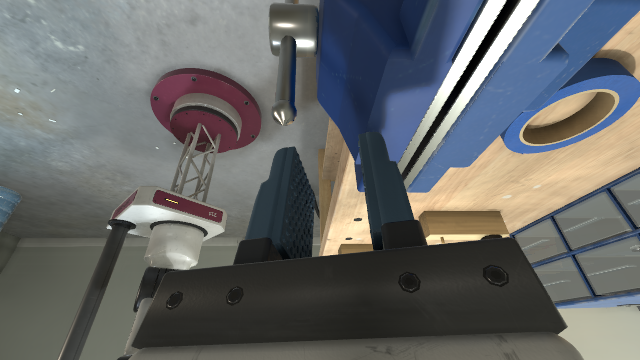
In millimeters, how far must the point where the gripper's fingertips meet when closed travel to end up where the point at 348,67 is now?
53

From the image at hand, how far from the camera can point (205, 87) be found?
1244 mm

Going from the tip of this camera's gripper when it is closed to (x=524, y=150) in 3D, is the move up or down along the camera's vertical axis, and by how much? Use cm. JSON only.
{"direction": "up", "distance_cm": 3.1}

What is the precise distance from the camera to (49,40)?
108.0 cm

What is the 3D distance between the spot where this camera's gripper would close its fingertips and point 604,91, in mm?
291

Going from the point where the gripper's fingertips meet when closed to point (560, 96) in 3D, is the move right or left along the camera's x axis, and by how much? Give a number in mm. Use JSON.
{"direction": "right", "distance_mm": 221}

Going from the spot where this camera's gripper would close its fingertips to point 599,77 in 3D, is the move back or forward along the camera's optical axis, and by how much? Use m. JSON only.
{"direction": "forward", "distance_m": 0.097}

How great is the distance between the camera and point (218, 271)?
0.238 feet

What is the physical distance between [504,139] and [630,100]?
0.106m

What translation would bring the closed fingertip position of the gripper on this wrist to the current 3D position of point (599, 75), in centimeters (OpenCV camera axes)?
(24.0, -8.7, 9.7)

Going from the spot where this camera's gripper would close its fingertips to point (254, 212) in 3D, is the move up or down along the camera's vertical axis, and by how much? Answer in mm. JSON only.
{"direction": "down", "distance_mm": 17}

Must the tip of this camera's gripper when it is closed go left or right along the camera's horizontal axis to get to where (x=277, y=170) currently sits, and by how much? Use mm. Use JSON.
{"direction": "left", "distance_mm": 25}

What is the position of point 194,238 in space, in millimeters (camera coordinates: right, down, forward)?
(-489, 228, 1007)

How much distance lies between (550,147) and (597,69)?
104 mm

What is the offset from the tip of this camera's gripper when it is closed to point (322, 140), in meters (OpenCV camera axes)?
(0.009, -0.249, 1.535)

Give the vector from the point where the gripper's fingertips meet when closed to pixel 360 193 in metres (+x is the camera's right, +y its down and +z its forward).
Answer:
(0.063, 0.029, 0.318)

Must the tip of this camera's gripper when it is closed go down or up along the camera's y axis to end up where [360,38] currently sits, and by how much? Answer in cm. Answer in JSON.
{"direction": "up", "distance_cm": 5.7}

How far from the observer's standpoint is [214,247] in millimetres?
3077

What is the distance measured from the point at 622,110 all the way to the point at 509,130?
0.103 metres

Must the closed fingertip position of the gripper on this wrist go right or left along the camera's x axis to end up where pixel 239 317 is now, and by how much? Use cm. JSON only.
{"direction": "left", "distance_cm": 2.6}
